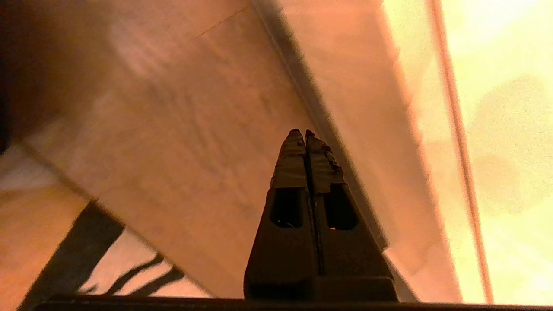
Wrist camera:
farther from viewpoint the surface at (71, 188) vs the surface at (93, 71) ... the surface at (71, 188)
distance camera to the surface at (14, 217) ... 544 mm
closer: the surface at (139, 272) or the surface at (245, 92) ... the surface at (245, 92)
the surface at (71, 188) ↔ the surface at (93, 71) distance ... 245 mm
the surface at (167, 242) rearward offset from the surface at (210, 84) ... 135 mm
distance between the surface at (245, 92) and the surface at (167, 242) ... 402 mm
